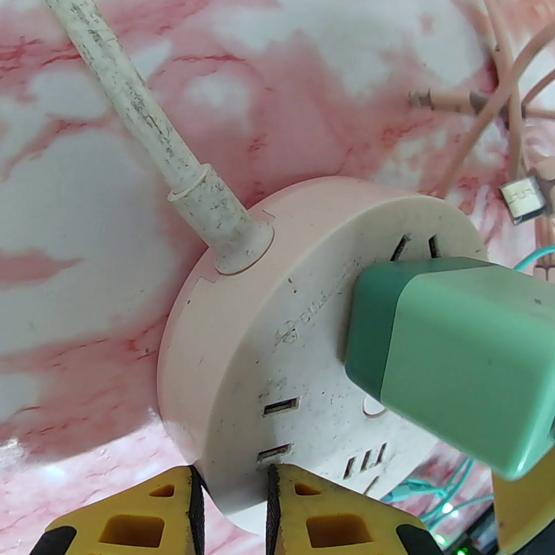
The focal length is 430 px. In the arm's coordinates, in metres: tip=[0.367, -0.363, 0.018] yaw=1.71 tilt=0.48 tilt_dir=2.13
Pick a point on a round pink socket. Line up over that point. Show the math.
Round pink socket: pixel (281, 302)
Spot straight below the gripper: (209, 468)
Gap right in the picture ≈ 0.009 m
Gap up in the picture ≈ 0.044 m
Picture right, in the arm's axes = (cos(yaw), sin(yaw)) = (cos(1.71), sin(1.71)) = (-0.139, 0.990)
Picture up, in the arm's axes = (-sin(yaw), cos(yaw)) = (-0.990, -0.139)
Move = gap right × picture right + gap up × picture up = 0.009 × (-0.139, 0.990) + 0.044 × (-0.990, -0.139) = (-0.045, 0.003) m
New position = tip + move = (0.367, -0.363) + (-0.045, 0.003) = (0.322, -0.360) m
Length of the move = √((-0.045)² + 0.003²) = 0.045 m
Lined up already (within 0.02 m)? 0.045 ≥ 0.02, so no
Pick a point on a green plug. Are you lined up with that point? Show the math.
Green plug: pixel (469, 359)
Spot straight below the gripper: (209, 468)
Gap right in the picture ≈ 0.031 m
Gap up in the picture ≈ 0.039 m
Picture right, in the arm's axes = (cos(yaw), sin(yaw)) = (cos(1.71), sin(1.71)) = (-0.139, 0.990)
Picture up, in the arm's axes = (-sin(yaw), cos(yaw)) = (-0.990, -0.139)
Move = gap right × picture right + gap up × picture up = 0.031 × (-0.139, 0.990) + 0.039 × (-0.990, -0.139) = (-0.043, 0.025) m
New position = tip + move = (0.367, -0.363) + (-0.043, 0.025) = (0.324, -0.338) m
Length of the move = √((-0.043)² + 0.025²) = 0.050 m
Lined up (within 0.02 m)? 0.050 ≥ 0.02, so no
